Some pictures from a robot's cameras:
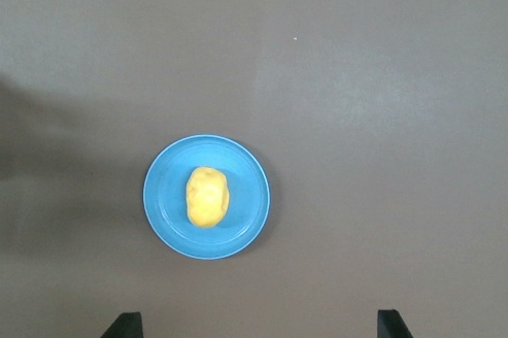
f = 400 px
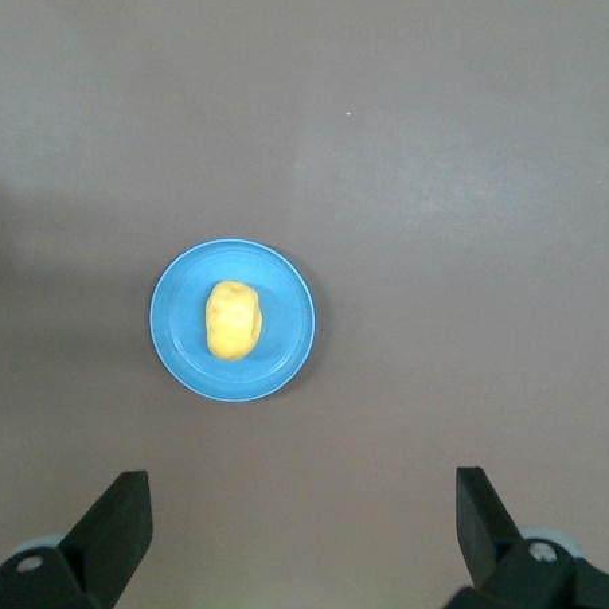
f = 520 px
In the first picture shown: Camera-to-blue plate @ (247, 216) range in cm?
64.2

